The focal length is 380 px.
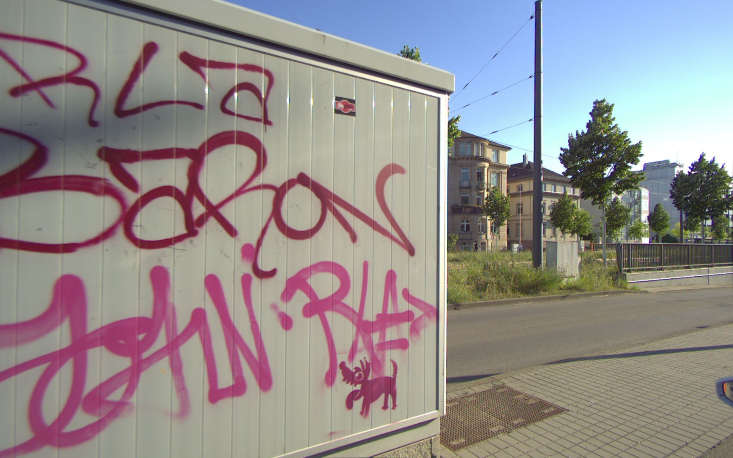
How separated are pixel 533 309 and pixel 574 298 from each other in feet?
8.02

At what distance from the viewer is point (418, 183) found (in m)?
1.83

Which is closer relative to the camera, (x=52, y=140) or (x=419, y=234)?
(x=52, y=140)

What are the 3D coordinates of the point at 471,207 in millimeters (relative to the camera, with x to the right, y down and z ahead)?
(14913, -3373, 54785)

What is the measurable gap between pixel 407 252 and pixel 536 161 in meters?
13.2

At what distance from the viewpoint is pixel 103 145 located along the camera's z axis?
1044 millimetres

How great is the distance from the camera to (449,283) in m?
9.81

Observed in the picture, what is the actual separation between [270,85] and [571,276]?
42.0 feet

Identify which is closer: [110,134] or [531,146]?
[110,134]

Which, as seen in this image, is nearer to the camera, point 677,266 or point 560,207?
point 677,266

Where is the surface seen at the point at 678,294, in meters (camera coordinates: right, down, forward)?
(9.08, 1.77, 11.02)

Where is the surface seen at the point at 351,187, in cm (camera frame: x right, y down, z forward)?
(-8, -19, 167)

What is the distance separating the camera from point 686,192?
2037cm

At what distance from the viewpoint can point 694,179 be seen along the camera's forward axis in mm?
20364

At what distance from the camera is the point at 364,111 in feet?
5.24

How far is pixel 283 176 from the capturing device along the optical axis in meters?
1.31

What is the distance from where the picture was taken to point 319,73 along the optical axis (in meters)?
1.42

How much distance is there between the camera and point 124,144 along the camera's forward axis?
107 cm

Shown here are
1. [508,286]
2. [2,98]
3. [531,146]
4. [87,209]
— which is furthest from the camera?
[531,146]

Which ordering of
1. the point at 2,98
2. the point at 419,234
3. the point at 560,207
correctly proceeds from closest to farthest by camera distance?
the point at 2,98
the point at 419,234
the point at 560,207

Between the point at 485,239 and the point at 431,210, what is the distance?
5657cm

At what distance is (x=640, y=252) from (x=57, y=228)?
1709 centimetres

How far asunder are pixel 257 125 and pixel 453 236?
50964 mm
